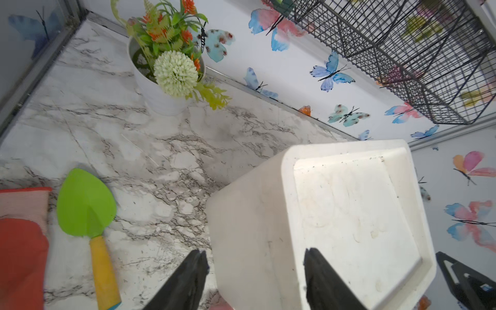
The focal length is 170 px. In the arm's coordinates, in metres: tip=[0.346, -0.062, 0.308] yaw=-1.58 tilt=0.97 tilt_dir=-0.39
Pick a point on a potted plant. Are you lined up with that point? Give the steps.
Potted plant: pixel (164, 54)
Where the gripper would land if lowered straight down: (177, 243)
Error right in the image ≈ -0.078 m
Error up in the image ≈ 0.245 m
Image right, in the arm's axes = (cos(yaw), sin(yaw)) = (cos(-1.58), sin(-1.58)) = (-0.009, -1.000)
Image up, in the arm's axes = (-sin(yaw), cos(yaw)) = (1.000, -0.009)
Move = error right × image right + error up × image up = -0.078 × (-0.009, -1.000) + 0.245 × (1.000, -0.009) = (0.246, 0.076) m
Target = tip + move = (0.346, -0.062) + (0.246, 0.076) = (0.592, 0.014) m
Length of the move = √(0.246² + 0.076²) = 0.257 m
Lined up (within 0.02 m)? 0.257 ≥ 0.02, so no
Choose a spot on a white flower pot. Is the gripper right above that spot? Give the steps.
White flower pot: pixel (166, 105)
Where the gripper would land if lowered straight down: (177, 243)
Error right in the image ≈ -0.066 m
Error up in the image ≈ 0.236 m
Image right, in the arm's axes = (cos(yaw), sin(yaw)) = (cos(-1.58), sin(-1.58)) = (-0.009, -1.000)
Image up, in the arm's axes = (-sin(yaw), cos(yaw)) = (1.000, -0.009)
Move = error right × image right + error up × image up = -0.066 × (-0.009, -1.000) + 0.236 × (1.000, -0.009) = (0.237, 0.064) m
Target = tip + move = (0.346, -0.062) + (0.237, 0.064) = (0.583, 0.002) m
Length of the move = √(0.237² + 0.064²) = 0.245 m
Lined up (within 0.02 m)? 0.245 ≥ 0.02, so no
